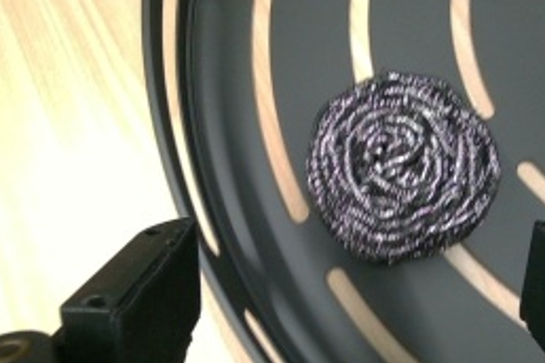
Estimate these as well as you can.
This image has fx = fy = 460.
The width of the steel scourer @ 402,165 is 5.5 centimetres.
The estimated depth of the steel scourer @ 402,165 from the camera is 13.0 centimetres.
